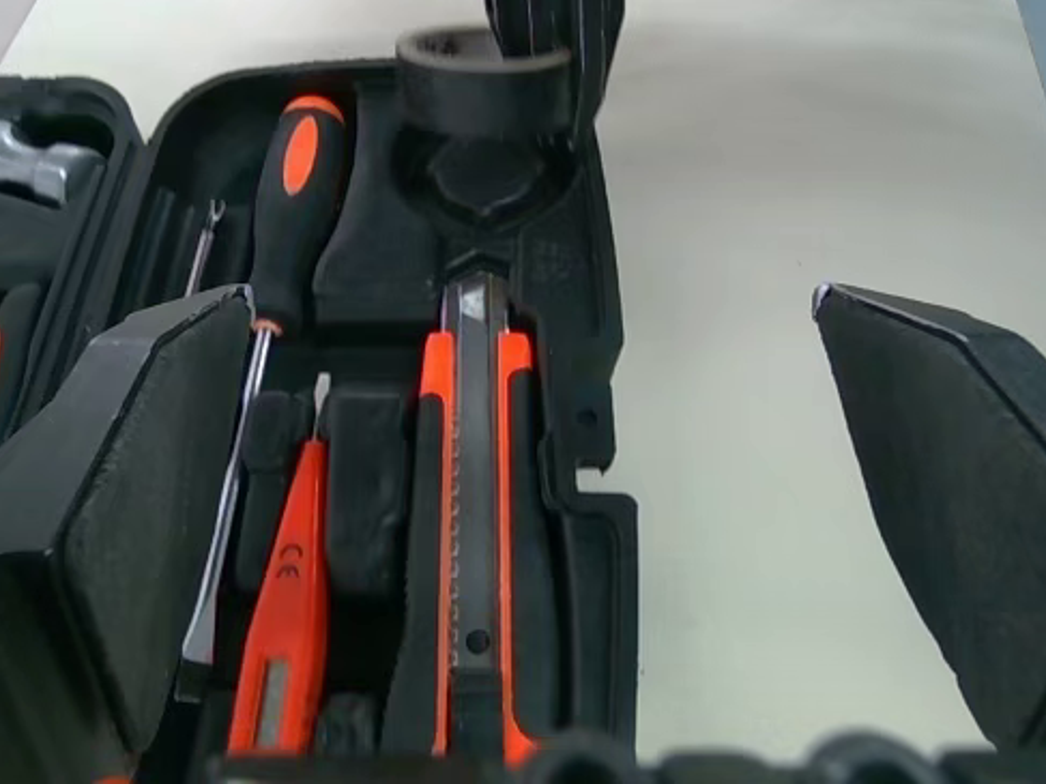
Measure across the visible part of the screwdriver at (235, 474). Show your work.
Actual size: about 17.3 cm
Edges: (186, 699), (319, 97)
Apparent size = sqrt((319 - 186)^2 + (699 - 97)^2) = 617 px
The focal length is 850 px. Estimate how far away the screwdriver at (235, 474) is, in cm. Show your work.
Depth = focal length * actual size / apparent size = 850 * 17.3 / 617 = 23.8 cm
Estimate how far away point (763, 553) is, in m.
0.20
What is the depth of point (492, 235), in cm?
24.1
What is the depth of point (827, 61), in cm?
28.7
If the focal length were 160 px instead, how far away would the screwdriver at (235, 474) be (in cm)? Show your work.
Depth = focal length * actual size / apparent size = 160 * 17.3 / 617 = 4.5 cm
